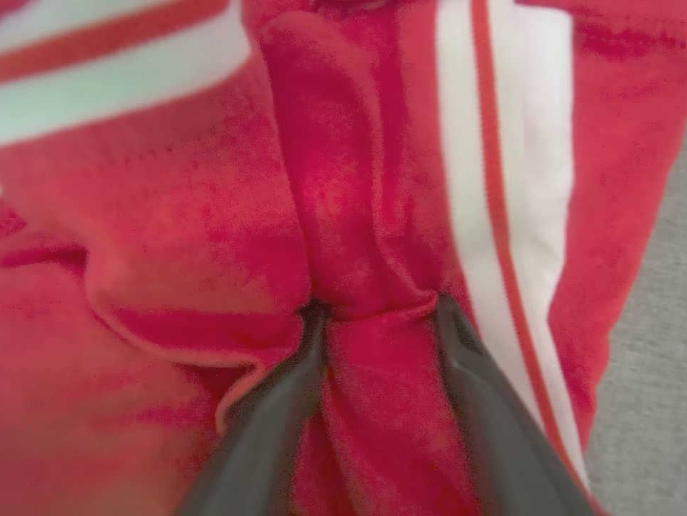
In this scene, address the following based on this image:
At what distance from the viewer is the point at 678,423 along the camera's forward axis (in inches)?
3.22

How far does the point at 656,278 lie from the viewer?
0.083m

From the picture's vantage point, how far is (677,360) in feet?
0.268

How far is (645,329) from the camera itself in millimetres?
83

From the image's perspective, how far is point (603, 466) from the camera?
83 mm
